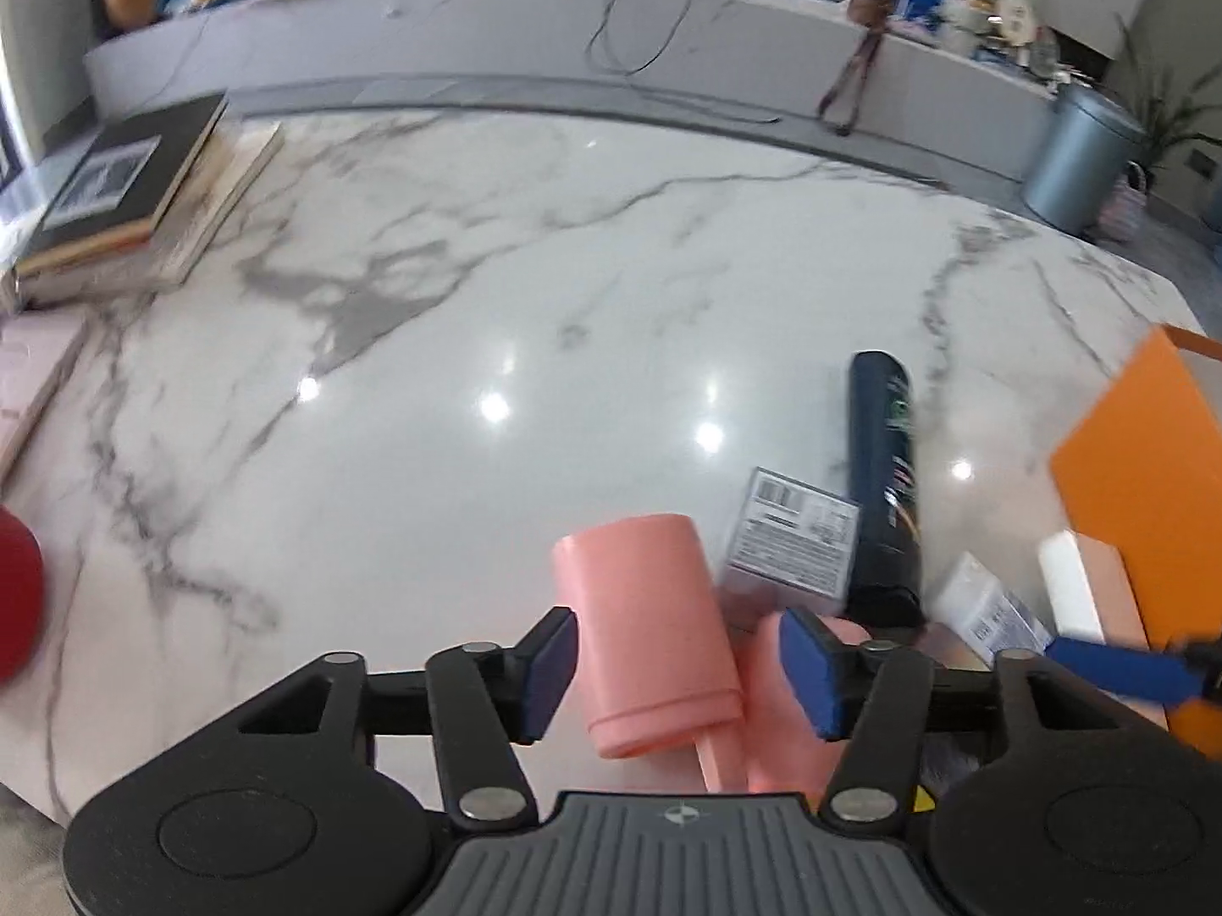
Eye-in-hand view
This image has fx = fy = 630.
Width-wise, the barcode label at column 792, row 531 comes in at 4.4 centimeters.
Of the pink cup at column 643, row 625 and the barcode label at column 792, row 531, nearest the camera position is the pink cup.
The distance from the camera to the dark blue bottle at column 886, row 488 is 26.3 centimeters.
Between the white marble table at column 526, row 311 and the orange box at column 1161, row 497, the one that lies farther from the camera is the white marble table.
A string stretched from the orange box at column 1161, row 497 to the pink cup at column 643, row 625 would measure 25.7 centimeters.
